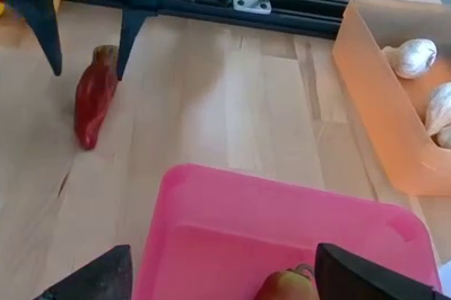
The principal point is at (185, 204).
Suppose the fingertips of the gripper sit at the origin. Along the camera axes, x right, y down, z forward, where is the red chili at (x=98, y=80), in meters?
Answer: (-0.090, -0.130, 0.229)
